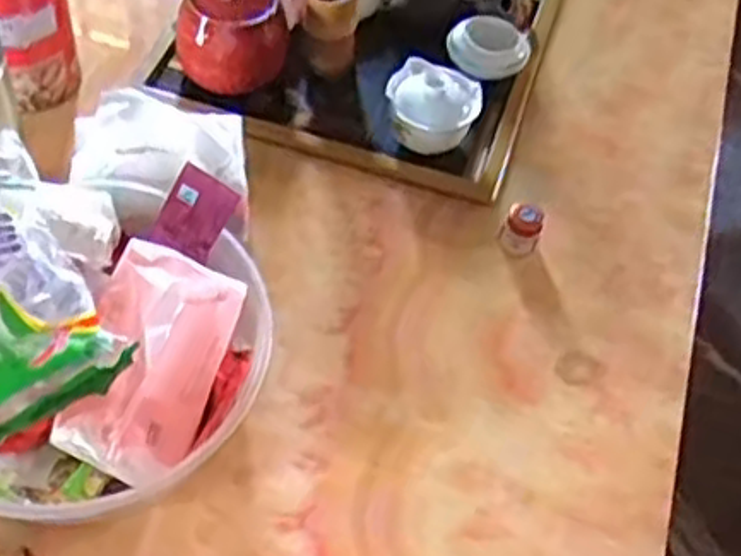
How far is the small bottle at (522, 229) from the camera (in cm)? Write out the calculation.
Edge pixels: (522, 202), (522, 256)
Physical span ≈ 5.1 cm
Span in pixels = 256 − 202 = 54 px
Focal length ≈ 960 px
Depth = focal length × physical span ÷ span in pixels = 960 × 5.1 ÷ 54 = 90.7 cm
